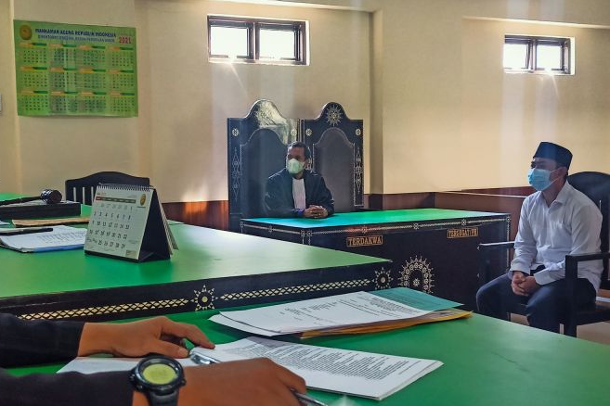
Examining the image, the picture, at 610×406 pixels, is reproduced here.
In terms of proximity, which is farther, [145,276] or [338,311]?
[145,276]

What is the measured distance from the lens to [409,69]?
700 centimetres

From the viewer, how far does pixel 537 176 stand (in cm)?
396

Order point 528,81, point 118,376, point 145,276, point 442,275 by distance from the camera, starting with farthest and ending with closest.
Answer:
point 528,81, point 442,275, point 145,276, point 118,376

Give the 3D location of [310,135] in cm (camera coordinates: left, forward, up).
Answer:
(-4, 628, 51)

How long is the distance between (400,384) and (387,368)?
75mm

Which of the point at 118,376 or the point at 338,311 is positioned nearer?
the point at 118,376

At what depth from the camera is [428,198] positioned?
7216 millimetres

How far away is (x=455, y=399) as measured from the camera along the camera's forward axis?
3.23ft

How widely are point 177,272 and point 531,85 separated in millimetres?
6655

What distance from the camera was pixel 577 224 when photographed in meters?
3.72

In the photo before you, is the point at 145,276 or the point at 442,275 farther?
the point at 442,275

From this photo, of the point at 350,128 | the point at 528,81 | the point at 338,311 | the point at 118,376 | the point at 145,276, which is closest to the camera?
the point at 118,376

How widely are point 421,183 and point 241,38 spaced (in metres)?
2.01

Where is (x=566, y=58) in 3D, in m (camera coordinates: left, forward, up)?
(-2.54, 8.18, 1.39)

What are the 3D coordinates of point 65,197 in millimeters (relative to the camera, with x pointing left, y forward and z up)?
(1644, 5493, 35)

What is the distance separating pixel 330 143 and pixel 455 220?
56.4 inches

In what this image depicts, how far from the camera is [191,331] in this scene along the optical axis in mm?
1196

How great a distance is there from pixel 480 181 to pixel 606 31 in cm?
208

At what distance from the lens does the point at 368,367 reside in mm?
1114

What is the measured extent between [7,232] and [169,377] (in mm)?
1949

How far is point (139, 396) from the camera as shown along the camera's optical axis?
742 millimetres

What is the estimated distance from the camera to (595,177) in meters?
3.87
